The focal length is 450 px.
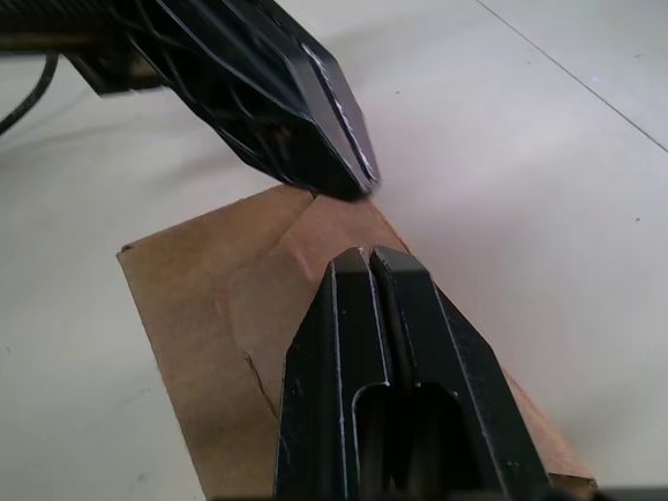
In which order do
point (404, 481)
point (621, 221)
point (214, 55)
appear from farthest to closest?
point (621, 221) → point (214, 55) → point (404, 481)

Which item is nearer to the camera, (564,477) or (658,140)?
(564,477)

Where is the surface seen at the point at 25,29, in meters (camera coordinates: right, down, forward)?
(-0.066, -0.048, 0.095)

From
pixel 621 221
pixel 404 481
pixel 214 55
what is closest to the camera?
pixel 404 481

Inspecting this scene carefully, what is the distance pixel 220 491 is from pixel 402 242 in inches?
2.85

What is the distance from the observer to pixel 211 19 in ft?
0.304

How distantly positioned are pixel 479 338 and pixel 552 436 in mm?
22

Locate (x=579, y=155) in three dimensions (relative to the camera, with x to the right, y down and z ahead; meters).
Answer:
(0.115, -0.045, 0.211)

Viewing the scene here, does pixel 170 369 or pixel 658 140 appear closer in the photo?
pixel 170 369

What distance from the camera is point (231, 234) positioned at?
4.49 inches

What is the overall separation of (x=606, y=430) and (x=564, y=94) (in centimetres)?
17.0

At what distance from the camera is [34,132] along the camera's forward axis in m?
0.212

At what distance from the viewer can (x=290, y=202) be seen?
0.385ft

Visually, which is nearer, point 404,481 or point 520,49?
point 404,481

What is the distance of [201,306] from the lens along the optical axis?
0.108 metres

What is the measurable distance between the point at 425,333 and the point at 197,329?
0.059 metres

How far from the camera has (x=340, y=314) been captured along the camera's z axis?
7.4 centimetres

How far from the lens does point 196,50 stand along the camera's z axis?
0.094 metres

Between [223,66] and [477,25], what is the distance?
0.219 meters

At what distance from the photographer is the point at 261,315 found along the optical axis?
0.105 meters

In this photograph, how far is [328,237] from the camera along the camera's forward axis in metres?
0.115

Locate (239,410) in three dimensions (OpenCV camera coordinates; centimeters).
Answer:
(-2.0, 3.4, 9.7)

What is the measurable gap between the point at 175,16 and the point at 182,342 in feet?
0.235
